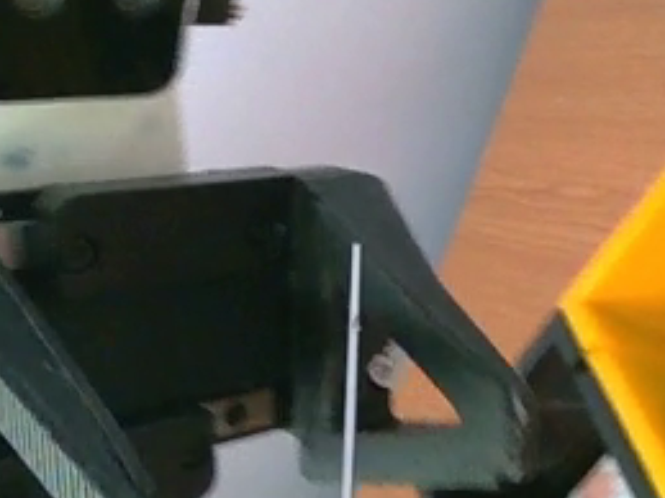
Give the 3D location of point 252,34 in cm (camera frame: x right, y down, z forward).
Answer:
(-5.5, -15.0, 70.1)

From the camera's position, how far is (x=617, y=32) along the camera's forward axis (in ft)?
1.956

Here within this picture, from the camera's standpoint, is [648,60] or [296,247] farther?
[648,60]

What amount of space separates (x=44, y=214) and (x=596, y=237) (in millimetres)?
414

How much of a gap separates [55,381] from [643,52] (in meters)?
0.496

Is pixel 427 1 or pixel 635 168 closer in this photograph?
pixel 635 168

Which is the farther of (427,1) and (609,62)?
(427,1)

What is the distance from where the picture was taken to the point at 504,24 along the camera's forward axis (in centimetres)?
75.9

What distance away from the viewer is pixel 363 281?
0.625 ft

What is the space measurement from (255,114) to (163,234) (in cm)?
52.1

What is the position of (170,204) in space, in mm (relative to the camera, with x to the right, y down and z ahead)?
(-32, -9, 198)

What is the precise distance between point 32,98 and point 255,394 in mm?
80

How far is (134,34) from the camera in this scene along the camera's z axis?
0.193m

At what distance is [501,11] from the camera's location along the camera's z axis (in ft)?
2.483

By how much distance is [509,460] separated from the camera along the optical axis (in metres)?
0.163

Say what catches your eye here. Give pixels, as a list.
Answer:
- card [353, 399]

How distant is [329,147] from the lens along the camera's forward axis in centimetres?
73.3

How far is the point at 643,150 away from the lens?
54.1 cm
